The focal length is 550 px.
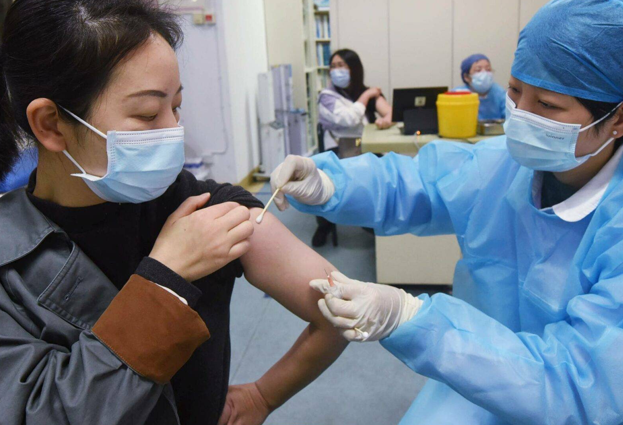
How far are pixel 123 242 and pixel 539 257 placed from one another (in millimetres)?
801

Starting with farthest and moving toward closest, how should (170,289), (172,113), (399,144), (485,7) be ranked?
(485,7)
(399,144)
(172,113)
(170,289)

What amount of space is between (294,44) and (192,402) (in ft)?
18.2

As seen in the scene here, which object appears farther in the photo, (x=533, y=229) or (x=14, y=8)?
(x=533, y=229)

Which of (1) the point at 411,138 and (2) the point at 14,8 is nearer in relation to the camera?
(2) the point at 14,8

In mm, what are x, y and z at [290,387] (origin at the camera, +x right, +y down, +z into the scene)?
(-45, 350, 1110)

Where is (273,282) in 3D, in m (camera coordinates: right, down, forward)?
(-0.07, 0.13, 1.06)

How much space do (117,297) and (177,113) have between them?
39 centimetres

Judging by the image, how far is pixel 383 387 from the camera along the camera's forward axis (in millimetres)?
2225

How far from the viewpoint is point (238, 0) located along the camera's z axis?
500 cm

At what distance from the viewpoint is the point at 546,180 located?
49.5 inches

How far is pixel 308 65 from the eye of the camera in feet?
21.3

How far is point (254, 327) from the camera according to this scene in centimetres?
269

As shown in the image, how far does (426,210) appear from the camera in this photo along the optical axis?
1.44 meters

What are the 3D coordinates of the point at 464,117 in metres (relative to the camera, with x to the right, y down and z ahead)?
(0.74, -0.46, 2.73)

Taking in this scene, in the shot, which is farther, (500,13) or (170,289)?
(500,13)

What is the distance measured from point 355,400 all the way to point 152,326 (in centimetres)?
158

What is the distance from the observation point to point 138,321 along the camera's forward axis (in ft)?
2.32

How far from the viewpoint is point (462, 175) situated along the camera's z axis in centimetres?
135

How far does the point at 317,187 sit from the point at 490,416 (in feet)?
2.08

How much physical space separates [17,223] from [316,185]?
73 centimetres

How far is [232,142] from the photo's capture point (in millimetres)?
4814

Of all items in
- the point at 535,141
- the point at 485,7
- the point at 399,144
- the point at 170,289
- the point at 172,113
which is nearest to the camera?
the point at 170,289
